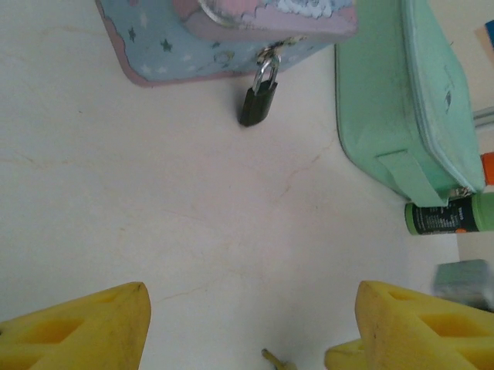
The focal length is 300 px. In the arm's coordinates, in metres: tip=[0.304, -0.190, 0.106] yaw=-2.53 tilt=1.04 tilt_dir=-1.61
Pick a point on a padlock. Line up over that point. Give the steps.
Padlock: pixel (257, 104)
Spot straight below the gripper: (126, 287)
Offset right in the picture ≈ 0.072 m
Offset up in the picture ≈ 0.123 m
Picture right, in the arm's axes = (cos(yaw), sin(yaw)) = (cos(-2.53), sin(-2.53)) = (-0.819, -0.574)
Picture up, in the arm's axes = (-sin(yaw), cos(yaw)) = (0.574, -0.819)
Move = offset right * picture right + offset up * picture up = 0.072 * (-0.819, -0.574) + 0.123 * (0.574, -0.819) = (0.012, -0.142) m
Goal = tip + move = (0.304, -0.190) + (0.012, -0.142) = (0.316, -0.332) m
Length of the move = sqrt(0.012^2 + (-0.142)^2) = 0.143 m
Lined up to begin with (within 0.02 m)? 0.143 >= 0.02, so no
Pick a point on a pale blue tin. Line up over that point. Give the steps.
Pale blue tin: pixel (223, 35)
Spot straight below the gripper: (126, 287)
Offset right in the picture ≈ 0.001 m
Offset up in the picture ≈ 0.111 m
Picture right, in the arm's axes = (cos(yaw), sin(yaw)) = (cos(-2.53), sin(-2.53)) = (-0.819, -0.574)
Picture up, in the arm's axes = (-sin(yaw), cos(yaw)) = (0.574, -0.819)
Move = offset right * picture right + offset up * picture up = 0.001 * (-0.819, -0.574) + 0.111 * (0.574, -0.819) = (0.063, -0.091) m
Goal = tip + move = (0.304, -0.190) + (0.063, -0.091) = (0.367, -0.281) m
Length of the move = sqrt(0.063^2 + (-0.091)^2) = 0.111 m
Lined up to begin with (within 0.02 m)? 0.111 >= 0.02, so no
